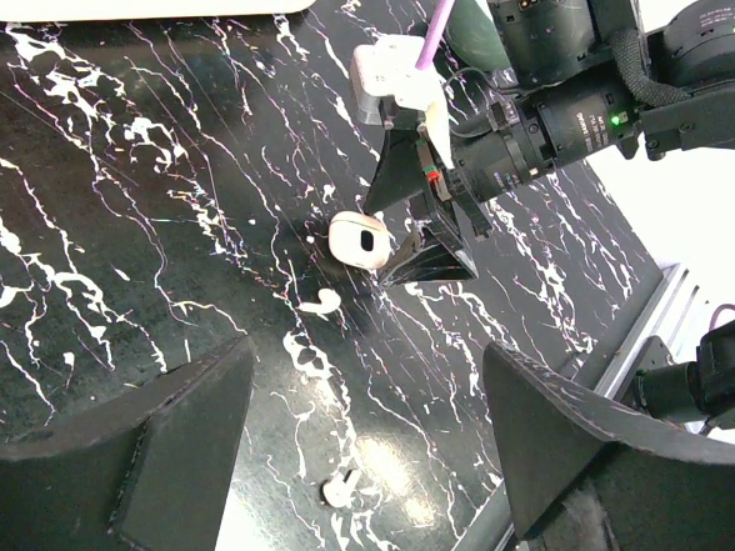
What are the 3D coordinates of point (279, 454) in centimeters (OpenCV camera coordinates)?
(-5.8, 11.7, 31.6)

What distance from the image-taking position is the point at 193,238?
34.3 centimetres

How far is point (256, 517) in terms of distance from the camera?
294 mm

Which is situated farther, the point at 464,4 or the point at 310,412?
the point at 464,4

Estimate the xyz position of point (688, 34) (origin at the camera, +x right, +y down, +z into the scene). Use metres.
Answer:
(0.177, -0.133, 0.266)

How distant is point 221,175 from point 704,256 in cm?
73.5

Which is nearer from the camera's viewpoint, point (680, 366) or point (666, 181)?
point (680, 366)

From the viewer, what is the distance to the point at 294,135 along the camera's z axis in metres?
0.429

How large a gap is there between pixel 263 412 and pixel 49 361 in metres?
0.127

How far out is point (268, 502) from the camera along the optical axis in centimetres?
30.1

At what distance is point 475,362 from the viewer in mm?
441

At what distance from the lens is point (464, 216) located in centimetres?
35.4

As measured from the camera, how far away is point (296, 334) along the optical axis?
1.169 feet

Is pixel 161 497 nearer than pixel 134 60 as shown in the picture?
Yes

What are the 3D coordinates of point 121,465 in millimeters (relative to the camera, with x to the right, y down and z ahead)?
(-37, 28, 72)

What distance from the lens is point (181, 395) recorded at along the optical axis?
9.5 centimetres

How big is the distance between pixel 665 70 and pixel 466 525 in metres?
0.336

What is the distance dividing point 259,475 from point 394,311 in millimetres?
171

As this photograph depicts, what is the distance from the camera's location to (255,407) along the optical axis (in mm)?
319

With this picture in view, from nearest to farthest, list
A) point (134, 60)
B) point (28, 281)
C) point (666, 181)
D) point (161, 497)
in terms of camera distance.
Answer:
point (161, 497)
point (28, 281)
point (134, 60)
point (666, 181)

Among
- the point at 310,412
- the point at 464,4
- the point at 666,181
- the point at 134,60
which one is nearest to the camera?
the point at 310,412

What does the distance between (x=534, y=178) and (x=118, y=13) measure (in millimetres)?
323

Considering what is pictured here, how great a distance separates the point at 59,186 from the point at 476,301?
13.89 inches
